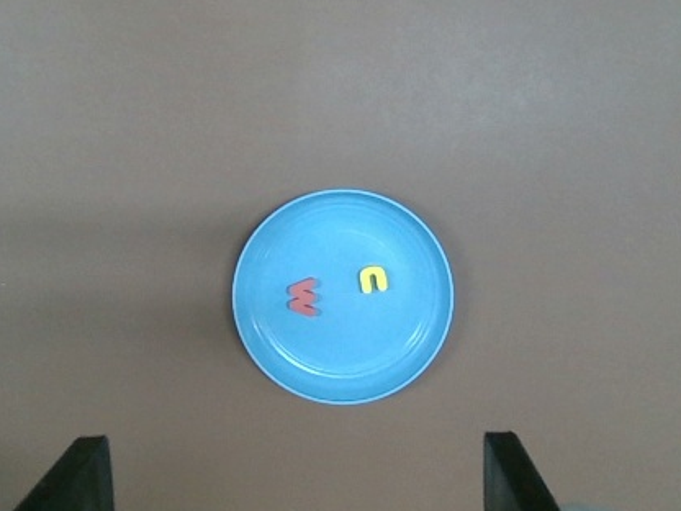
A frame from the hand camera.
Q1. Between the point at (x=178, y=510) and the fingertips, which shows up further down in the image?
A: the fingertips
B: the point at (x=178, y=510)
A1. B

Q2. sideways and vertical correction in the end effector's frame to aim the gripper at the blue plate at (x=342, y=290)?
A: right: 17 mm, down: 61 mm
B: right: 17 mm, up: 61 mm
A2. A

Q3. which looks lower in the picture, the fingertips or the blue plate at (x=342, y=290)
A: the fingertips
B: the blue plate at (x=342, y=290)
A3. A

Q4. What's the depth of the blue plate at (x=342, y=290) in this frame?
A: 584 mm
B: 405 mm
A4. A

